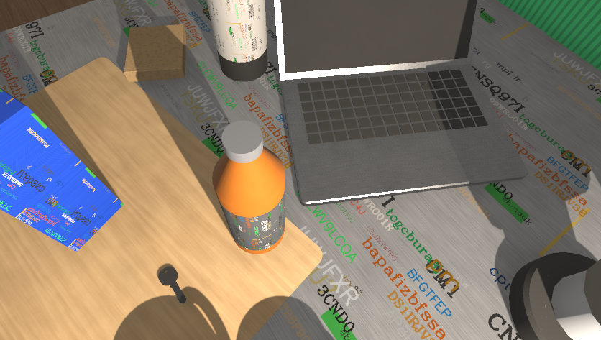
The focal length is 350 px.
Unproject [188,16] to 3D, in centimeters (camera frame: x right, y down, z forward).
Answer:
(-19.6, -26.9, 61.5)

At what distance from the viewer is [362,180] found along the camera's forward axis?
1.498 feet

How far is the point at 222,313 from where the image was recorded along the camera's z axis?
0.381 m

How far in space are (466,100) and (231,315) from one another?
1.461ft

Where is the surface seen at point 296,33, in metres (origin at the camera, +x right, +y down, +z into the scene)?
(-0.005, -0.198, 0.508)

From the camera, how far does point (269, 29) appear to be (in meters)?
0.608

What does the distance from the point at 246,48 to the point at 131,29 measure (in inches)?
8.46

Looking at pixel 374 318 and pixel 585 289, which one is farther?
pixel 374 318

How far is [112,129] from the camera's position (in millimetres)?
492

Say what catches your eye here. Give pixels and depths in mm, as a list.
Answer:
- laptop [387,98]: 526 mm
- key [171,282]: 391 mm
- box [156,53]: 538 mm
- bottle [250,188]: 284 mm

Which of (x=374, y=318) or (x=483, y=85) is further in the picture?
(x=483, y=85)

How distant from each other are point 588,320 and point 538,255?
4.44 inches

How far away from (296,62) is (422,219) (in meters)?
0.288

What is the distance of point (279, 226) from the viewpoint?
371mm

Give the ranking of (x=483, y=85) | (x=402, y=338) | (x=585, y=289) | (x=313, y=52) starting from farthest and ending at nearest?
(x=483, y=85), (x=313, y=52), (x=402, y=338), (x=585, y=289)

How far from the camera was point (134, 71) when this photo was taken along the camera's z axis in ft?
1.702

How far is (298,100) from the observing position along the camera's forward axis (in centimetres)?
51.7

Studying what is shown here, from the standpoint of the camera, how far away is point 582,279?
33.9cm
